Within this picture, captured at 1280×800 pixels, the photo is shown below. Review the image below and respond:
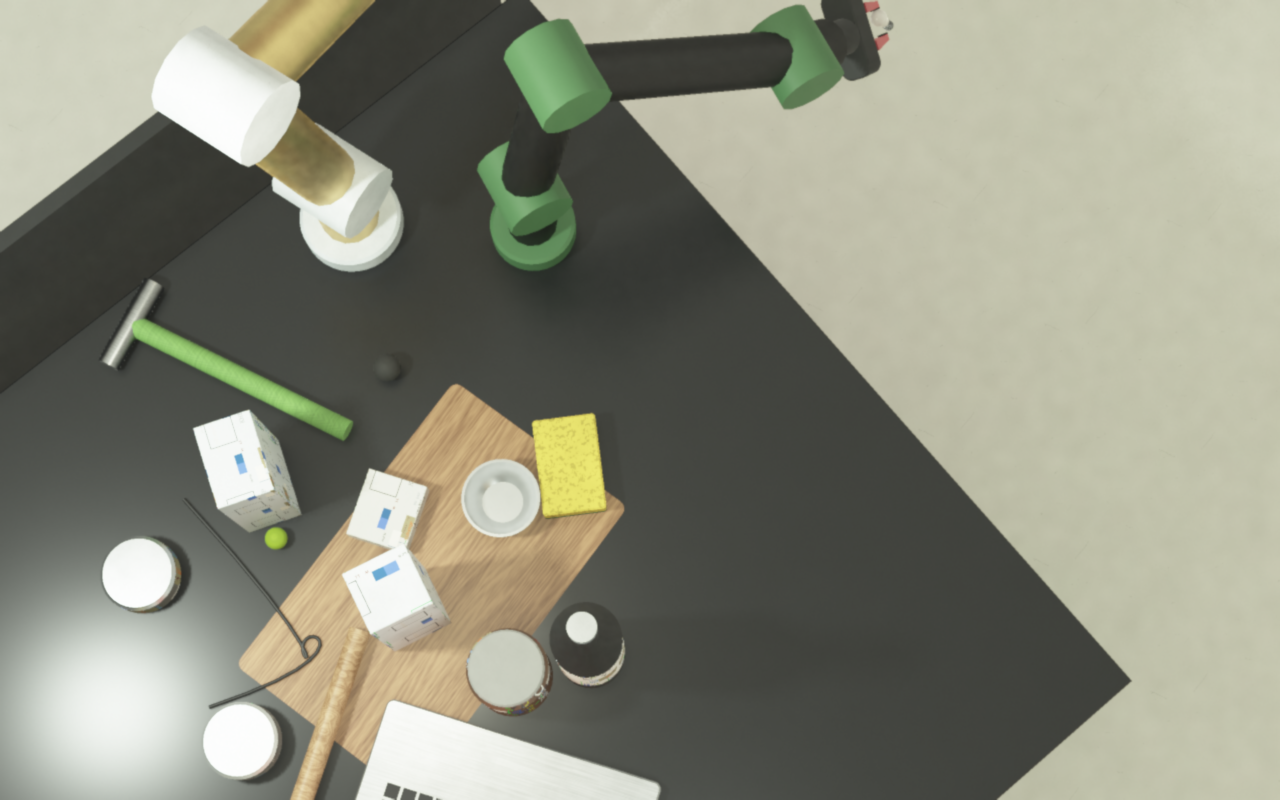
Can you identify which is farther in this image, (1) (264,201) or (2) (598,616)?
(1) (264,201)

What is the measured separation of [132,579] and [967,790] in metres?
0.96

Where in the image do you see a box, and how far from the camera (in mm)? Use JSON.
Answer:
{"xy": [396, 598], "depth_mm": 2090}

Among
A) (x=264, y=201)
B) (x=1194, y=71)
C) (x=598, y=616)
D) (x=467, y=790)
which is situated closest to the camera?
(x=598, y=616)

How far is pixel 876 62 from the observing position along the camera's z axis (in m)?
2.25

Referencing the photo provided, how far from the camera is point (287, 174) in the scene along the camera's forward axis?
6.634 feet

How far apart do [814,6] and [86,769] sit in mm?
1755

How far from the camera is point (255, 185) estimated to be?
2.56m

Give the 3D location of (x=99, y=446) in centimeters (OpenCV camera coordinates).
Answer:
(-62.6, 5.4, 233.1)

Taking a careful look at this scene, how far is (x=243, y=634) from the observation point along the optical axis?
2.28 metres

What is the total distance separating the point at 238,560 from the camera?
7.536 ft

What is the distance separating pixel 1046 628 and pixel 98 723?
1074 millimetres

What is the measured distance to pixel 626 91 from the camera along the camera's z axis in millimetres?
1993

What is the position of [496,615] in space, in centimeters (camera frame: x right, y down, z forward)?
(-16.3, 24.5, 228.5)

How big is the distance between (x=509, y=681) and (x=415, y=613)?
0.436 feet

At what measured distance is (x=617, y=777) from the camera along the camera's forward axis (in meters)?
2.23

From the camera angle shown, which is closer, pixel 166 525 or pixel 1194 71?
pixel 166 525

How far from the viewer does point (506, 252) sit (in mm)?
2342
